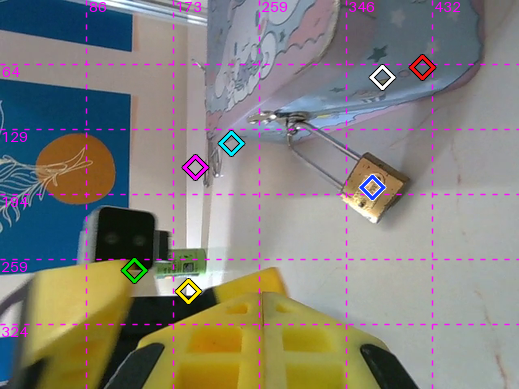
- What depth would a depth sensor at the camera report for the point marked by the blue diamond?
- Looks like 164 mm.
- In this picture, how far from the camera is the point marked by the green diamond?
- I'd say 208 mm.
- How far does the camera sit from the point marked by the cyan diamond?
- 443 mm or so.
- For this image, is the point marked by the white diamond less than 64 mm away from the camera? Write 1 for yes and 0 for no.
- 0
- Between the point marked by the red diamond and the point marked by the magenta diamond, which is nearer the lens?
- The point marked by the red diamond, I think.
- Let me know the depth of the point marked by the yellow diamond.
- I'd estimate 706 mm.
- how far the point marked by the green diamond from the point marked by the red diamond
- About 195 mm, straight-line.
